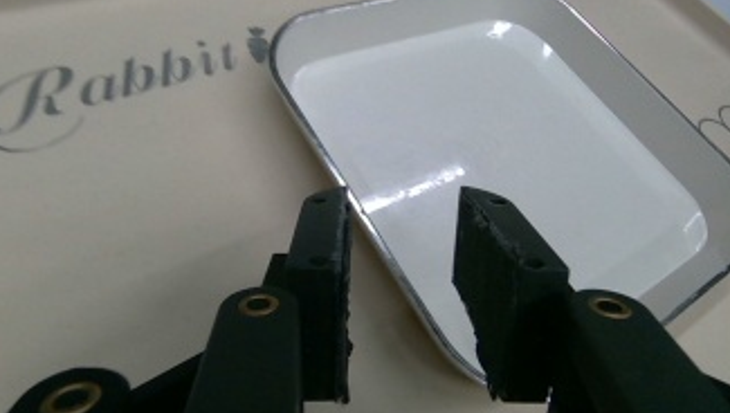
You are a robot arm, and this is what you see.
I need to know: is the surface at <627, 95> over 30cm from the camera?
no
I need to know: is the surface at <315, 340> over 10cm from the camera?
no
I need to know: is the surface at <578, 102> over 10cm from the camera?
yes
I need to know: is the surface at <713, 319> over 8cm from the camera?
yes
